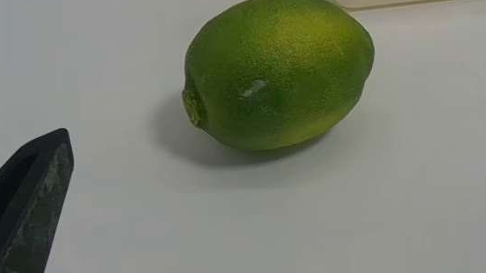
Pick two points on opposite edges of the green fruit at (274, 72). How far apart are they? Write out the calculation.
Actual span ≈ 8.2 cm
Edges: (186, 72), (369, 72)
Span in the image = 369 − 186 = 183 px
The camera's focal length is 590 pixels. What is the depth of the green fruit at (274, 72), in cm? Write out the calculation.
Depth = focal length × actual span ÷ span in the image = 590 × 8.2 ÷ 183 = 26.4 cm
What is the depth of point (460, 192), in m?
0.256
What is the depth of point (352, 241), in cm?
24.1
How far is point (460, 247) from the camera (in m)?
0.235
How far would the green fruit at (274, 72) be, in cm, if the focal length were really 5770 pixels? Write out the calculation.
Depth = focal length × actual span ÷ span in the image = 5770 × 8.2 ÷ 183 = 258.5 cm
